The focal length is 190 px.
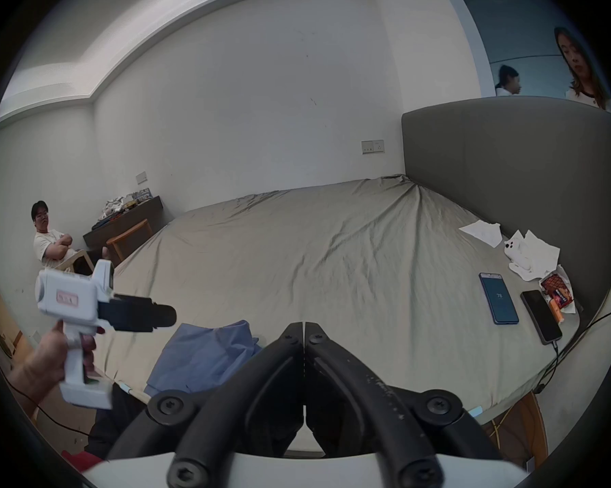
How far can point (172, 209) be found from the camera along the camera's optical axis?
5.284 feet

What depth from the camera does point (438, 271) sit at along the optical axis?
0.425 meters

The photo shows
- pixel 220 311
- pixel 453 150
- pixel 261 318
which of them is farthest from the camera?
pixel 453 150

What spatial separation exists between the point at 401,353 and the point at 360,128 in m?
1.431

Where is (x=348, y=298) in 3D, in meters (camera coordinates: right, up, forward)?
(0.098, -0.125, 0.422)

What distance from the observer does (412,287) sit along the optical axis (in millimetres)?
403

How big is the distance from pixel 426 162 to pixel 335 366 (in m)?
1.273

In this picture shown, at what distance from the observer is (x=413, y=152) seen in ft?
3.587

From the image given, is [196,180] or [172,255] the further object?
[196,180]

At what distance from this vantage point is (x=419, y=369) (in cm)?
24.1

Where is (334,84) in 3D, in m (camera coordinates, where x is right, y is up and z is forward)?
(0.211, 1.147, 1.073)

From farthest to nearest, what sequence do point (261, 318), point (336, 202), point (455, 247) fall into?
point (336, 202)
point (455, 247)
point (261, 318)

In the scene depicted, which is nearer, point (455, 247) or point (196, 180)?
point (455, 247)

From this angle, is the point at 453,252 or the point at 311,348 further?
the point at 453,252

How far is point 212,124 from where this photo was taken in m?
1.233

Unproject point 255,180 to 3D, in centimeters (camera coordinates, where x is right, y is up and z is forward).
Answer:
(-40.3, 50.8, 146.0)

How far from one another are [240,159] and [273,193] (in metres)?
0.392

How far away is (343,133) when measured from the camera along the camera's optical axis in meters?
1.255

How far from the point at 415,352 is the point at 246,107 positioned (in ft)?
5.410

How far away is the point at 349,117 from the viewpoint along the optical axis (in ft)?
3.916

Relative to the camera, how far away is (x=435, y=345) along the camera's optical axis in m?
0.267

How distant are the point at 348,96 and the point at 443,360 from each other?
5.060 ft

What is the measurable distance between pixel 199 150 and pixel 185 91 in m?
0.566
